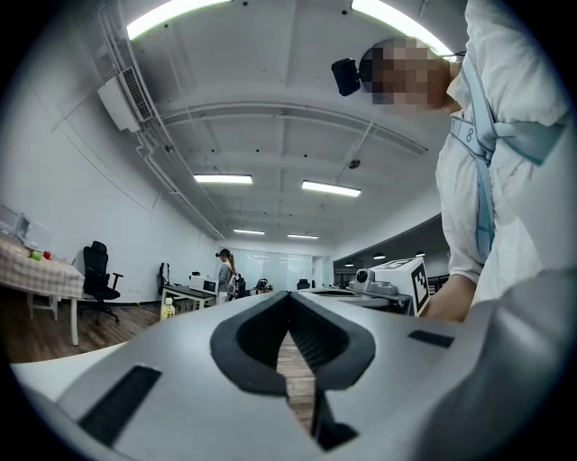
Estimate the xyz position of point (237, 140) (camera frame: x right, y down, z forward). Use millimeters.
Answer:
(-1055, -1845, 2467)

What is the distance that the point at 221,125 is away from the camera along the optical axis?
211.4 cm

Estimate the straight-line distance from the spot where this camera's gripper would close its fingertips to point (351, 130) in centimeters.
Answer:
276.7

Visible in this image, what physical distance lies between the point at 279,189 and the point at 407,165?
3512 mm

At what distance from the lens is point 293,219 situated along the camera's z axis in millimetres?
5871

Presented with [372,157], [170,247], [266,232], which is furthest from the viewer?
[266,232]

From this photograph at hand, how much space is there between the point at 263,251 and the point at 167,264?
362.6 centimetres

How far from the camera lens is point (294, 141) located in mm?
2498

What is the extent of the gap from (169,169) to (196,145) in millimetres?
936

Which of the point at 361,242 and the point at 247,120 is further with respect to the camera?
the point at 361,242

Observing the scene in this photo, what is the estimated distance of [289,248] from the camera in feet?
19.479

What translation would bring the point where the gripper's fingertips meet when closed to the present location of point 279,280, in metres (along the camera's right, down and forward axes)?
(-0.347, 2.164, 5.372)

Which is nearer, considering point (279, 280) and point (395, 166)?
point (395, 166)

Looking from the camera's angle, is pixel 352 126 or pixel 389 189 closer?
pixel 352 126

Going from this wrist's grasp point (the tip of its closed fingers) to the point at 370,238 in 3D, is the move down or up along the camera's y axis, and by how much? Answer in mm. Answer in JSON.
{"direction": "down", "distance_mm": 273}

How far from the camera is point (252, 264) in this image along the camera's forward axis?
554.5cm

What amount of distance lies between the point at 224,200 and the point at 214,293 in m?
3.594

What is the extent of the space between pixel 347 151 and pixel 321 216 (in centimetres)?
315.1

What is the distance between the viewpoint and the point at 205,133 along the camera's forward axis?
2.229 meters

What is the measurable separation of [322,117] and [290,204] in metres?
3.142

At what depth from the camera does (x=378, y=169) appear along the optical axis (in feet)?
9.393

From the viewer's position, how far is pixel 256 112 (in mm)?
1841

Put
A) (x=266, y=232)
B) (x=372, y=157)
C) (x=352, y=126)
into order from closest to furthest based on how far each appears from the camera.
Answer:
(x=352, y=126) < (x=372, y=157) < (x=266, y=232)

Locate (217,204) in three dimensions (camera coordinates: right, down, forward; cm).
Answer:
(-278.8, -91.5, 501.6)

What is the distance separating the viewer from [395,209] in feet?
9.758

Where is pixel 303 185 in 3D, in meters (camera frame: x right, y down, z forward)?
(0.295, -0.809, 2.542)

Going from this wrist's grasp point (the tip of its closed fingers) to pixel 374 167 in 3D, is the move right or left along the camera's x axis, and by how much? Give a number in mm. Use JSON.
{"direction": "right", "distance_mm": 2102}
